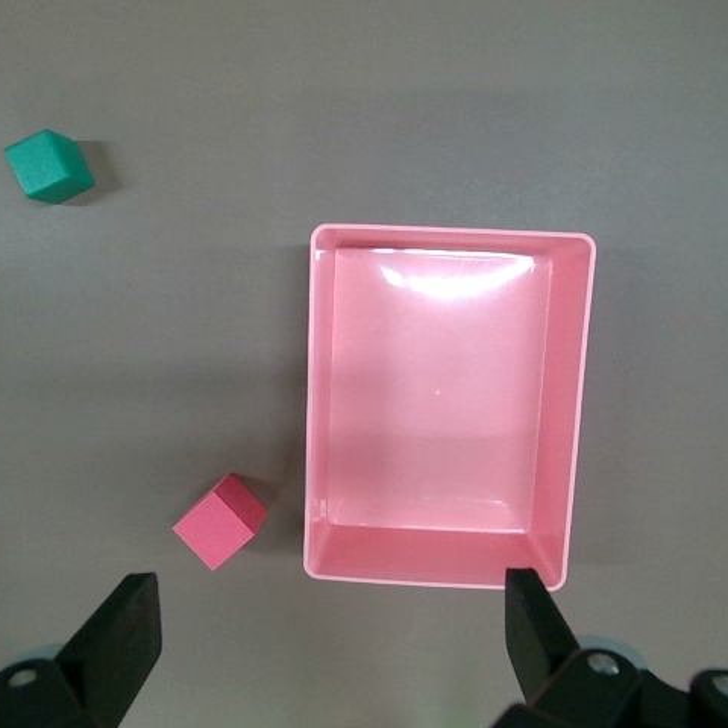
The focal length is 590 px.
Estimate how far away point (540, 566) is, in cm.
56.3
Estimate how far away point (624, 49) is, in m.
0.557
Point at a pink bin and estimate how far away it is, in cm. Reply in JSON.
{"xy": [448, 337], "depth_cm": 60.2}
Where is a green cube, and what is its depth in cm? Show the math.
Pixel: (46, 160)
Opposite edges: (18, 182), (81, 152)
Apparent span = √((81 − 18)² + (182 − 152)²) = 70 px
Physical span ≈ 6.6 cm
Depth = focal length × physical span / apparent span = 590 × 6.6 / 70 = 55.6 cm
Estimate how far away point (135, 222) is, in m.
0.602
